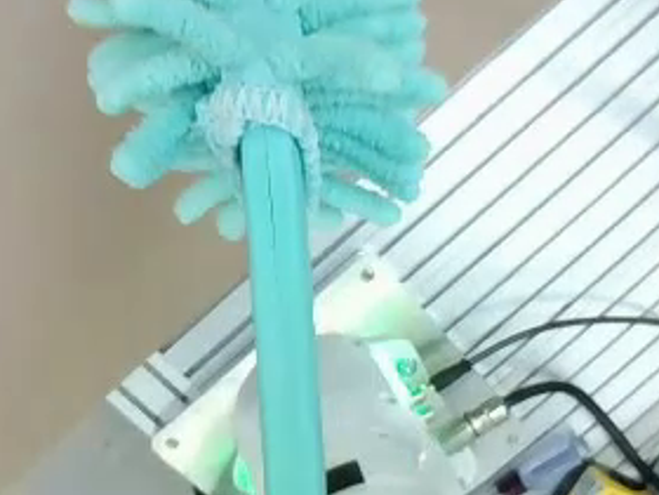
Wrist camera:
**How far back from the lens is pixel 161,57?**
Roughly 15.6 cm.

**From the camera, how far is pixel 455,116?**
Roughly 64.3 cm.

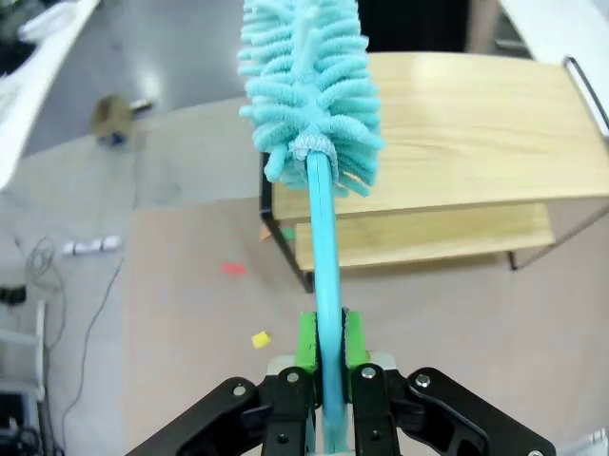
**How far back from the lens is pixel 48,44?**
Roughly 107.7 cm.

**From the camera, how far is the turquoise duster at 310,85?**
Roughly 14.3 cm.

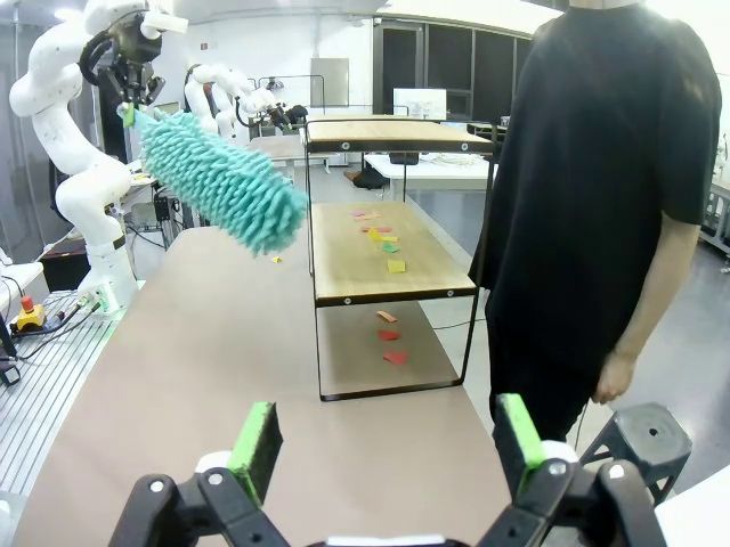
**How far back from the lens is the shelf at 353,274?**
Roughly 54.5 cm.

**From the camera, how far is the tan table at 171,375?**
Roughly 61.1 cm.

